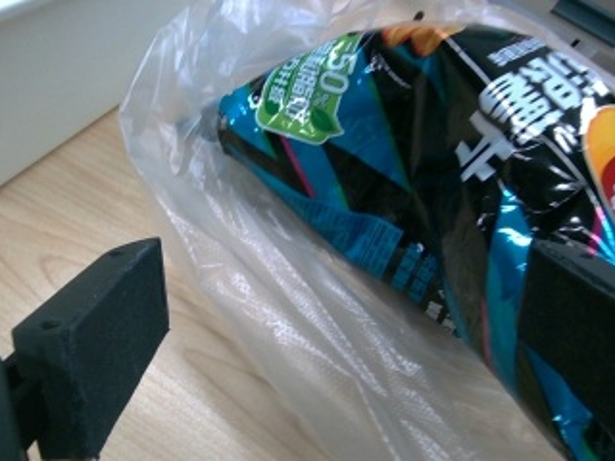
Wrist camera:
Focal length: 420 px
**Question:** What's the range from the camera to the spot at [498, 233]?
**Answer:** 13.2 centimetres

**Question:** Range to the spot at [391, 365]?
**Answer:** 18.1 centimetres

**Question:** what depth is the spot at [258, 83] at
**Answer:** 17.4 centimetres

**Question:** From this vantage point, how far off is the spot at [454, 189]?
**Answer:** 15.0 centimetres

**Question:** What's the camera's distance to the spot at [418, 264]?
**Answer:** 18.3 centimetres

